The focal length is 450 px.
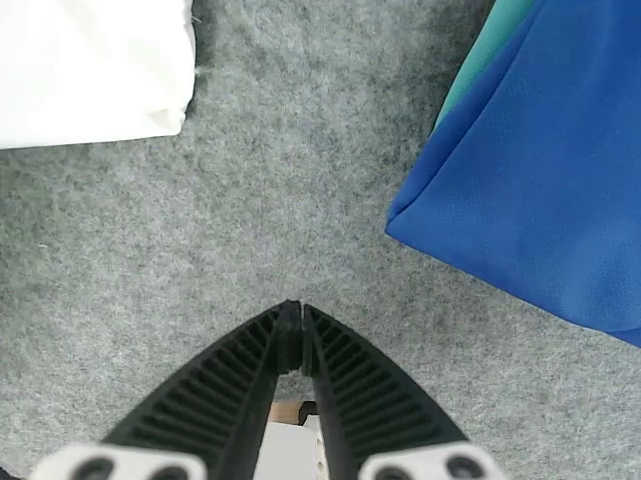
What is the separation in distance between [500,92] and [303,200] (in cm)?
10.5

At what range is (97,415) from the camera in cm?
27.2

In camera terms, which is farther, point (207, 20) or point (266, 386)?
point (207, 20)

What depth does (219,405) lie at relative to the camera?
92 millimetres

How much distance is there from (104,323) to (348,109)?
0.174 meters

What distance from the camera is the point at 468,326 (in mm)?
247

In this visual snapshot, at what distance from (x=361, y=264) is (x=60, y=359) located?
0.179m

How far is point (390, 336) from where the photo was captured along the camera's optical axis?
0.250 meters

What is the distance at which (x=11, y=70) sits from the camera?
208 millimetres

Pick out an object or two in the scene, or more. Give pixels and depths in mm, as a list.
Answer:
- white shirt [89, 69]: 207 mm
- blue shirt [540, 170]: 159 mm

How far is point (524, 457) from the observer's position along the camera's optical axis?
276mm

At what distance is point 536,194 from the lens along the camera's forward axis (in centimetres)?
16.2

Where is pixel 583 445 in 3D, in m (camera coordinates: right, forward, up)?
(0.160, 0.273, -0.126)

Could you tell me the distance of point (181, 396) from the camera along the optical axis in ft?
0.304

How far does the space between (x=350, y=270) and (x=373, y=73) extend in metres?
0.097

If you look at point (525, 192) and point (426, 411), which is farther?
point (525, 192)

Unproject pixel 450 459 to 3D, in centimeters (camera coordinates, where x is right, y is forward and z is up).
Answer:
(2.1, 7.4, -3.6)

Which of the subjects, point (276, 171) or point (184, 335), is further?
point (184, 335)
